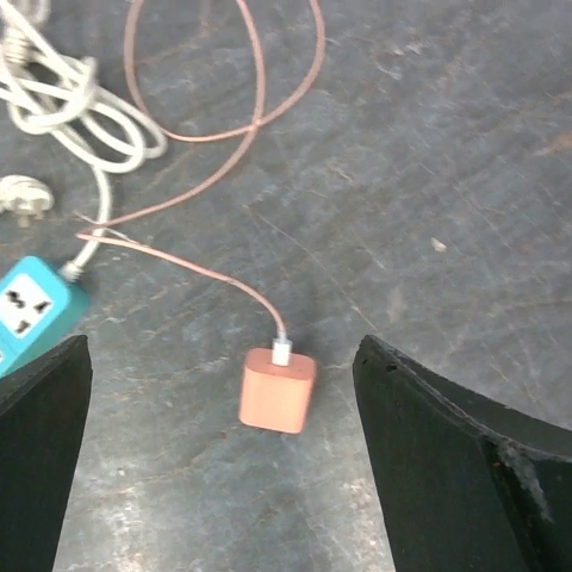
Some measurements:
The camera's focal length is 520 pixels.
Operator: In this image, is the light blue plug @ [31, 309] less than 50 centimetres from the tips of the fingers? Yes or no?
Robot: Yes.
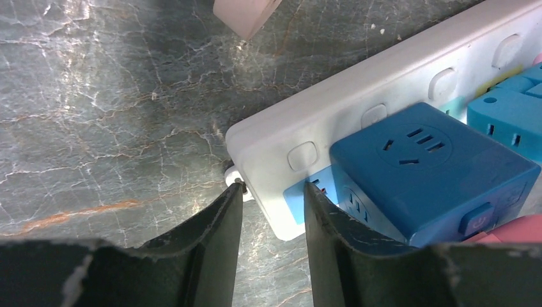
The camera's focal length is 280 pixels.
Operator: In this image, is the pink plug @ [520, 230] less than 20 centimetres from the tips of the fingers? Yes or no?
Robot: Yes.
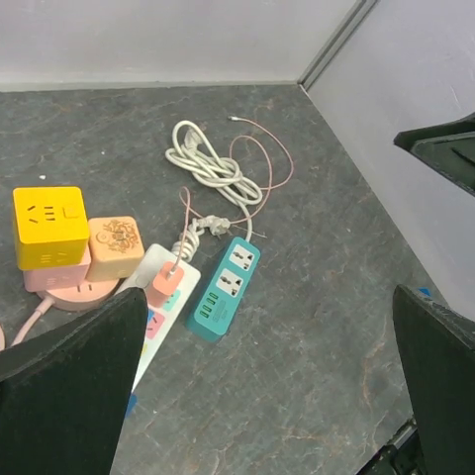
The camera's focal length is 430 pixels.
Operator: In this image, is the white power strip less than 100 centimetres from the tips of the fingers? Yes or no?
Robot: Yes.
